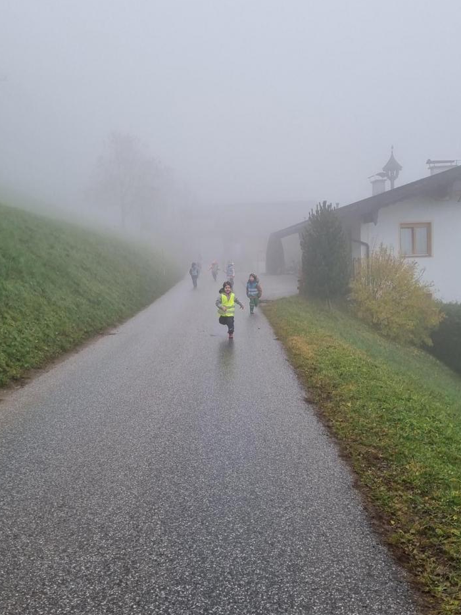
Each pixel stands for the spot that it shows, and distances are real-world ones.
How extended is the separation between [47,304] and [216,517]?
10.3 meters

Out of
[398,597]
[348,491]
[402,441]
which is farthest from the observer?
[402,441]

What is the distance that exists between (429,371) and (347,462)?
1085 cm

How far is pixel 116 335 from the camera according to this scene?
13150 mm

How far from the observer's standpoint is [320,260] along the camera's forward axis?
67.6ft

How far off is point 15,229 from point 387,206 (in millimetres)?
16458

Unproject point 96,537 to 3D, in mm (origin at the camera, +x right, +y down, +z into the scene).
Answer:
(-970, 1658, 3443)

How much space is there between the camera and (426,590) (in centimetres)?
297

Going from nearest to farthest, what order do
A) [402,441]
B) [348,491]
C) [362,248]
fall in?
1. [348,491]
2. [402,441]
3. [362,248]

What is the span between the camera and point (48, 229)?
2202 centimetres

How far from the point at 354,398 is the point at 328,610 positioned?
451cm

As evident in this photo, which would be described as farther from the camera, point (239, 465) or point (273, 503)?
point (239, 465)

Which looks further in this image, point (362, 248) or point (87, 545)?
point (362, 248)

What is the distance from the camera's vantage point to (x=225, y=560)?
10.4 ft

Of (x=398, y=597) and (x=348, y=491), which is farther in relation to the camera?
(x=348, y=491)

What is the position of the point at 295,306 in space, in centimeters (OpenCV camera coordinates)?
(254, -4, 1867)

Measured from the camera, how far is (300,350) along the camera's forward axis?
10.7 meters

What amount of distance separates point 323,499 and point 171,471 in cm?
146

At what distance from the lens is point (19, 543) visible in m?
3.36

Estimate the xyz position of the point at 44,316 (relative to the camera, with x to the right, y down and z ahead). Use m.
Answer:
(-4.65, 0.21, 11.74)

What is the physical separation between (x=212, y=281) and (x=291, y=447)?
1140 inches

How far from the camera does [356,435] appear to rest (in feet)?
18.6

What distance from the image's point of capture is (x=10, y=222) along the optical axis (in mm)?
18785
